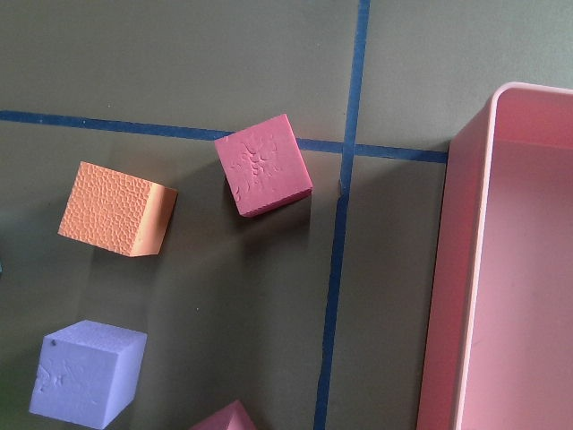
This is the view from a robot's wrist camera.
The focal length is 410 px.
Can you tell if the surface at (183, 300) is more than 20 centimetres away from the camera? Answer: Yes
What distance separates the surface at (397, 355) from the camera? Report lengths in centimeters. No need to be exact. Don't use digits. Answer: Thirty-six centimetres
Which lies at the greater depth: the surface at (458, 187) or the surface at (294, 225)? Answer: The surface at (294, 225)
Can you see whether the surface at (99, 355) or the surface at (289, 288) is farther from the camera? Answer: The surface at (289, 288)
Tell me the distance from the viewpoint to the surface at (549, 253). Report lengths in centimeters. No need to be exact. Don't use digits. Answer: Thirty-six centimetres
